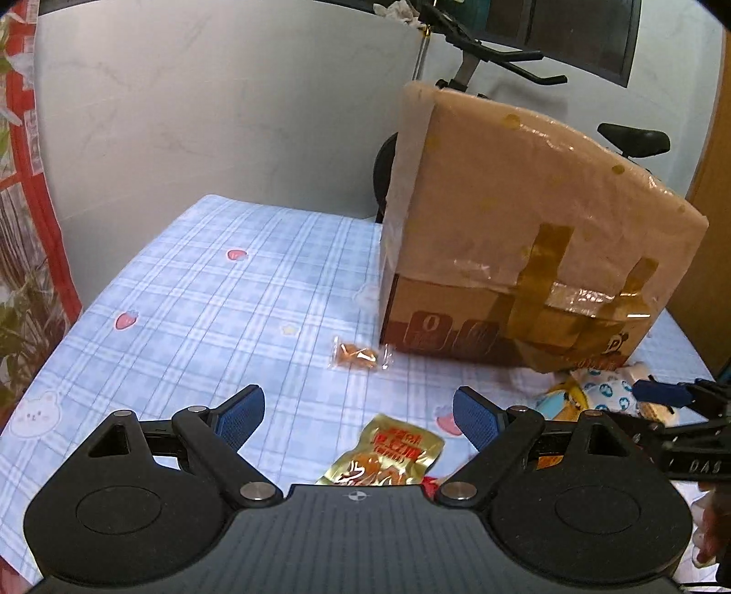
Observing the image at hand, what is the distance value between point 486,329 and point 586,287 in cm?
9.6

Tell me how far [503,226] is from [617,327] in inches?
6.81

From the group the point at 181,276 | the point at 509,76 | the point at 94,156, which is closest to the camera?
the point at 181,276

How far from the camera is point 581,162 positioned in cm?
17.5

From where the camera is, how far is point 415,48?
3.974ft

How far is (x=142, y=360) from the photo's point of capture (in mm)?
255

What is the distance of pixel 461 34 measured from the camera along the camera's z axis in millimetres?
909

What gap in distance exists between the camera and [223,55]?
29.35 inches

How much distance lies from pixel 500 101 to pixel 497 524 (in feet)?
4.960

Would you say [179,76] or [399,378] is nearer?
[399,378]

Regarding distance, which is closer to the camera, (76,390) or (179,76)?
(76,390)

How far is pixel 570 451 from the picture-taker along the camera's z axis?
66 millimetres

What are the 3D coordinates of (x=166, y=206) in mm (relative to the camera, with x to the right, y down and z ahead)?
(-598, -308, 910)

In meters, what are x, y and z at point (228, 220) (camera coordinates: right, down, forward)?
(-0.192, -0.124, 0.464)

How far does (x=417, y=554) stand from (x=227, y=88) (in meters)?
1.125

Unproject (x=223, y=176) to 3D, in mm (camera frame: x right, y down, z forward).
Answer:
(-447, -426, 1002)

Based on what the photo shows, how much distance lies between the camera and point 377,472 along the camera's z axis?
0.682 feet

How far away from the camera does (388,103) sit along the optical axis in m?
1.308

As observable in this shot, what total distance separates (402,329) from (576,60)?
1.438 metres

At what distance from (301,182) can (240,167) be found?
0.935 ft

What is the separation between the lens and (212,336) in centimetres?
29.2

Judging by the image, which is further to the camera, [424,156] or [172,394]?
[172,394]

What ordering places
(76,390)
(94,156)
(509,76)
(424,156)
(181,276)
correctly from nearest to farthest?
1. (424,156)
2. (76,390)
3. (181,276)
4. (94,156)
5. (509,76)
